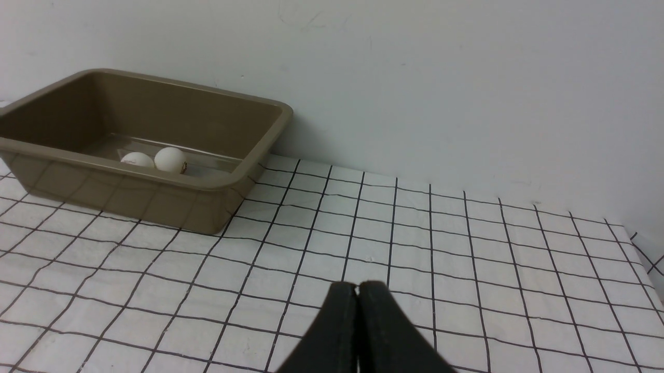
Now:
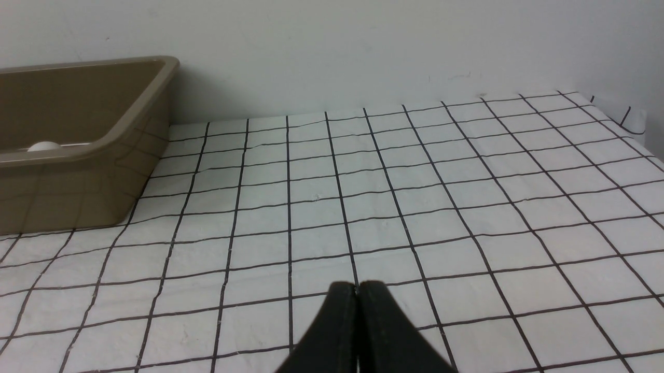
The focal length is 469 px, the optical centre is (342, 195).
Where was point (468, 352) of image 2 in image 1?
out of view
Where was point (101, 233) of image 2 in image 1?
[200, 239]
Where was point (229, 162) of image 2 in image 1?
[308, 203]
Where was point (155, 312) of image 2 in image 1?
[230, 321]
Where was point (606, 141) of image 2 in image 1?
[629, 284]
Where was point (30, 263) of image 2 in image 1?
[145, 249]
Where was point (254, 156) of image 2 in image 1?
[329, 204]
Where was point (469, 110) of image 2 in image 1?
[520, 215]
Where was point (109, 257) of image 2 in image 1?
[204, 263]
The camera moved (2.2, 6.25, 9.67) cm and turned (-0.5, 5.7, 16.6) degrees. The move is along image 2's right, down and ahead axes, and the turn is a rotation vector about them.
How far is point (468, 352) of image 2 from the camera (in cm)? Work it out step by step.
In image 1: out of view, so can't triangulate
Depth by eye ≈ 29.1 cm
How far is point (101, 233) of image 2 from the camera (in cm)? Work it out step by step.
In image 1: (200, 239)
Lens distortion: small
With the camera's turn undone = (200, 239) rotated by (0.5, -5.7, -16.6) degrees = (167, 283)
Disparity in x = 167 - 101 = 66 px
Pixels from centre = 167 - 342 = -175 px
Depth = (focal length · move right - pixels from centre · move ahead) / disparity = (469 · 2.2 - (-175) · 9.67) / 66 = (1031.8 - (-1692.25)) / 66 = 2724.05 / 66 = 41.3 cm
